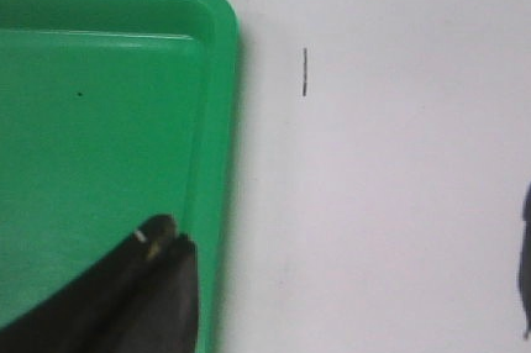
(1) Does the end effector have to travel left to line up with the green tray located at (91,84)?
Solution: Yes
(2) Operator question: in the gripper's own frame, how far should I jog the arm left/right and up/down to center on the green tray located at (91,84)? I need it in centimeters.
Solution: Left 15.9 cm / down 5.9 cm
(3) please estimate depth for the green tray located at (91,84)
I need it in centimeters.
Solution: About 37.6 cm
